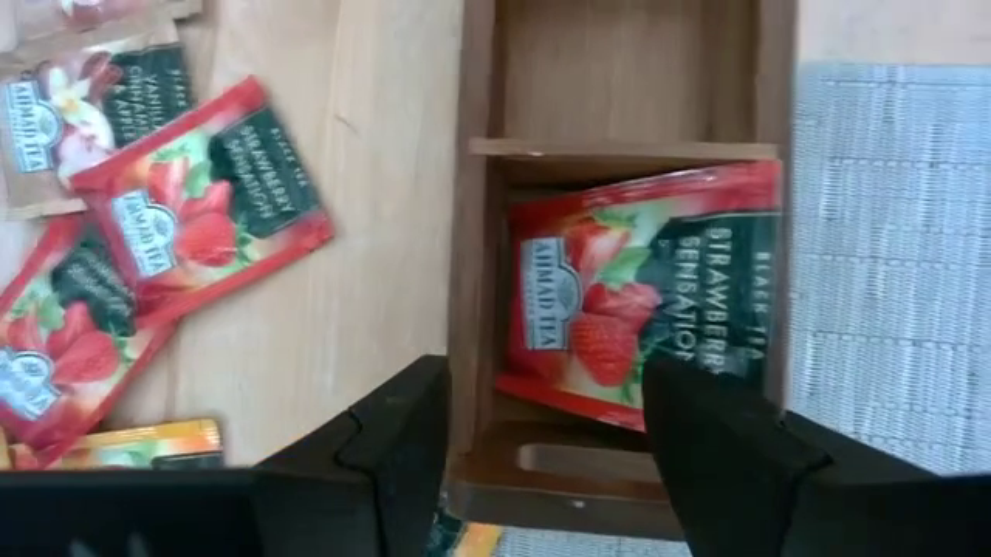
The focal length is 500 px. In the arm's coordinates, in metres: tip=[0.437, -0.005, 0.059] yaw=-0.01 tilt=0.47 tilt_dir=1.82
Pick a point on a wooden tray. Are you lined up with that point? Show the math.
Wooden tray: pixel (621, 90)
Spot straight below the gripper: (549, 360)
Error right in the picture ≈ 0.023 m
Error up in the picture ≈ 0.087 m
Picture right, in the arm's axes = (cos(yaw), sin(yaw)) = (cos(-0.01), sin(-0.01)) = (1.000, -0.010)
Picture up, in the arm's axes = (-sin(yaw), cos(yaw)) = (0.010, 1.000)
Move = error right × picture right + error up × picture up = 0.023 × (1.000, -0.010) + 0.087 × (0.010, 1.000) = (0.024, 0.087) m
Goal = tip + move = (0.437, -0.005) + (0.024, 0.087) = (0.461, 0.082) m
Length of the move = √(0.024² + 0.087²) = 0.090 m
Lined up (within 0.02 m)? 0.090 ≥ 0.02, so no
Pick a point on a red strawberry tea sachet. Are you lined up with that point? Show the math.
Red strawberry tea sachet: pixel (78, 350)
Spot straight below the gripper: (549, 360)
Error right in the picture ≈ -0.170 m
Error up in the picture ≈ -0.001 m
Picture right, in the arm's axes = (cos(yaw), sin(yaw)) = (cos(-0.01), sin(-0.01)) = (1.000, -0.010)
Picture up, in the arm's axes = (-sin(yaw), cos(yaw)) = (0.010, 1.000)
Move = error right × picture right + error up × picture up = -0.170 × (1.000, -0.010) + (-0.001) × (0.010, 1.000) = (-0.170, 0.001) m
Goal = tip + move = (0.437, -0.005) + (-0.170, 0.001) = (0.267, -0.004) m
Length of the move = √((-0.170)² + 0.001²) = 0.170 m
Lined up (within 0.02 m)? 0.170 ≥ 0.02, so no
